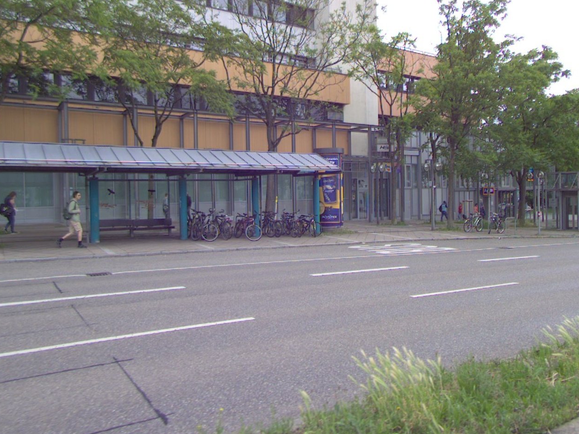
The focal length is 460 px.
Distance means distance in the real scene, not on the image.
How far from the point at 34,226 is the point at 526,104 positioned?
95.8 feet

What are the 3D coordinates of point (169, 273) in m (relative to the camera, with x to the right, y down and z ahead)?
(-2.66, 1.19, 10.08)

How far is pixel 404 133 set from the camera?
31292 millimetres

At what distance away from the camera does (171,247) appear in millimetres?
14977

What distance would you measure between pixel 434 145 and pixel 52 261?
2839 centimetres

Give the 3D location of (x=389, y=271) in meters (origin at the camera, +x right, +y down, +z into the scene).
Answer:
(2.26, 1.17, 10.33)

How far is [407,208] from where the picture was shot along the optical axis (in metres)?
38.8

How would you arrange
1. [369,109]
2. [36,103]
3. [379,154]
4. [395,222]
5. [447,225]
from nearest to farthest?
[36,103], [447,225], [395,222], [379,154], [369,109]

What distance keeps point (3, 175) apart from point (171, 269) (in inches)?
672

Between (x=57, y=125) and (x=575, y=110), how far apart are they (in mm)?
32967

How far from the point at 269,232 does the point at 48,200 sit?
12.5 metres

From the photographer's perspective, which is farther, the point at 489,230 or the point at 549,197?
the point at 549,197

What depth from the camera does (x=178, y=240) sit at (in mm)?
16574

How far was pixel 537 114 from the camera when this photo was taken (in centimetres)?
3080

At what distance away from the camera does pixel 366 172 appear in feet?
108

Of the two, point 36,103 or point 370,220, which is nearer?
point 36,103

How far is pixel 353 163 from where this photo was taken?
35.3 metres

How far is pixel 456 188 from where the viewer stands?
139 feet

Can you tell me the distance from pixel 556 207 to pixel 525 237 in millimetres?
7861

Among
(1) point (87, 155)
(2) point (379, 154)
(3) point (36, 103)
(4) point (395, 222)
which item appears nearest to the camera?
(1) point (87, 155)

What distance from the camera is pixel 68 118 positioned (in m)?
24.3

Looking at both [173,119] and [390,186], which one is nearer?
[173,119]

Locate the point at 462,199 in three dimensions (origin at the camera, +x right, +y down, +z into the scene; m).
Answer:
(16.16, -1.63, 42.77)
